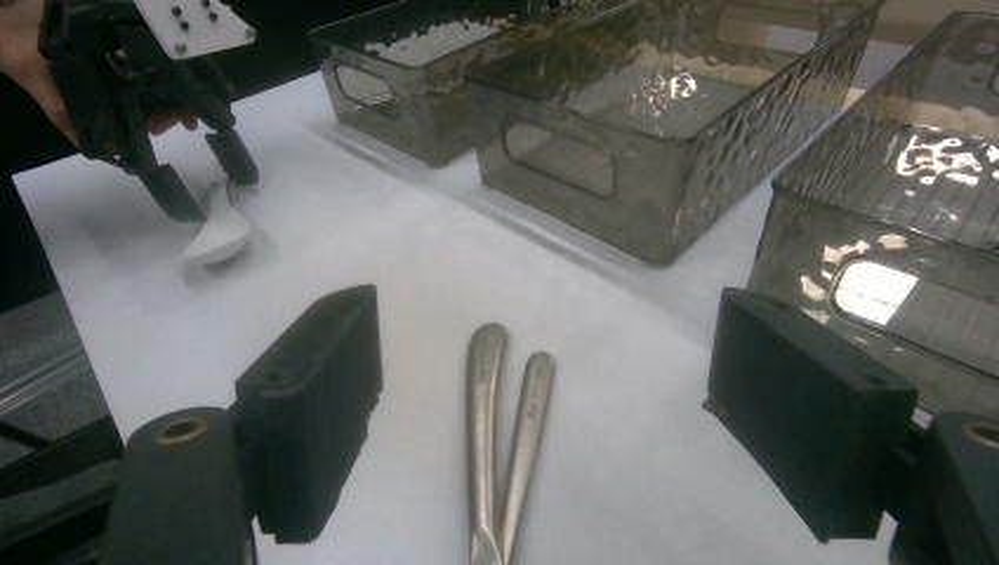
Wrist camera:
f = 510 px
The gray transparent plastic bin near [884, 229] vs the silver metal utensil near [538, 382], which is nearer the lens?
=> The gray transparent plastic bin
